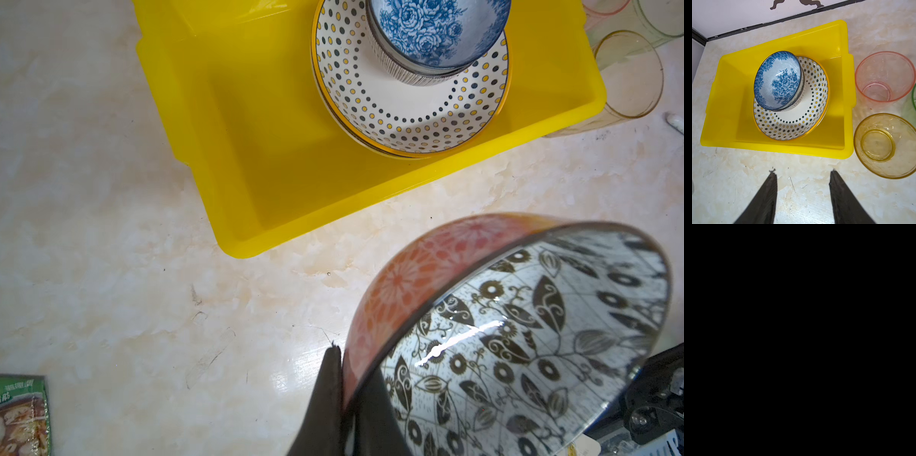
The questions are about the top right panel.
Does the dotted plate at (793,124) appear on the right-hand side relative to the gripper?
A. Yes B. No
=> B. No
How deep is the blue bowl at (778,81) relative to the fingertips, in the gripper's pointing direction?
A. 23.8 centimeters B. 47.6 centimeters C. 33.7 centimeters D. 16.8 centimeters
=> A. 23.8 centimeters
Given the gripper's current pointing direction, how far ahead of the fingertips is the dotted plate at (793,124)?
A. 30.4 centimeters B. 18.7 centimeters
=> B. 18.7 centimeters
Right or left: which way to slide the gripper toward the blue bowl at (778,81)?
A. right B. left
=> B. left
